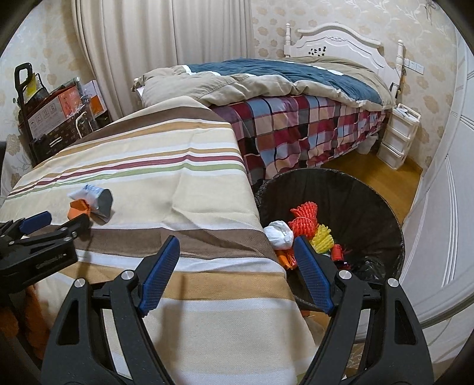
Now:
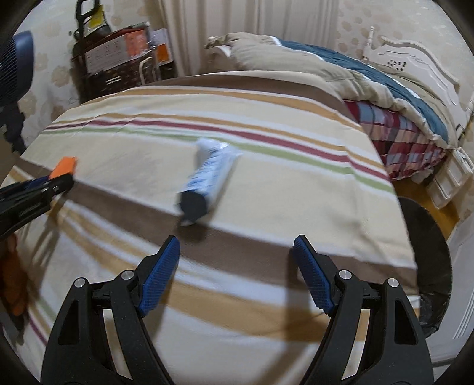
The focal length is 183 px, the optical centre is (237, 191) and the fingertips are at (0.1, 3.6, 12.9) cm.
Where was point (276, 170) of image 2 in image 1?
[129, 184]
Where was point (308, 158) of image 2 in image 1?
[154, 168]
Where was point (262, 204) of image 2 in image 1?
[115, 209]
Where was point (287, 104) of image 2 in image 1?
[158, 131]
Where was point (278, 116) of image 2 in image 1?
[146, 144]
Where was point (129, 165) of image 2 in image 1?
[57, 207]
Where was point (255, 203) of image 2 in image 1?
[112, 209]
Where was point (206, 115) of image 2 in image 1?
[102, 159]
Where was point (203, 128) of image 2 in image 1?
[97, 170]
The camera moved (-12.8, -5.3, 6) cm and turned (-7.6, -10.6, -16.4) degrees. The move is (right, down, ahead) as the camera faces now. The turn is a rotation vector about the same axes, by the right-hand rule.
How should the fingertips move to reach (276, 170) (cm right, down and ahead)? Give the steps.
Match in image 1: (129, 184)
Lens distortion: too large to triangulate
Estimated depth: about 16.8 cm
Right of the camera = (x - centre x) * depth / focal length = (276 - 237) * 16.8 / 183 = 3.6 cm
Down from the camera = (y - centre y) * depth / focal length = (170 - 191) * 16.8 / 183 = -1.9 cm
From the fingertips = (right, down, depth) - fingertips = (3.6, -1.9, 16.8) - (0.1, 3.6, 12.9) = (3.5, -5.5, 3.9) cm
Between the fingers? no
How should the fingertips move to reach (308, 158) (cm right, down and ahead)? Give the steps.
Match in image 1: (154, 168)
Lens distortion: too large to triangulate
Estimated depth: about 18.0 cm
Right of the camera: about 7.5 cm
Down from the camera: about -3.5 cm
From the fingertips = (right, down, depth) - fingertips = (7.5, -3.5, 18.0) - (0.1, 3.6, 12.9) = (7.4, -7.1, 5.1) cm
Between the fingers? no
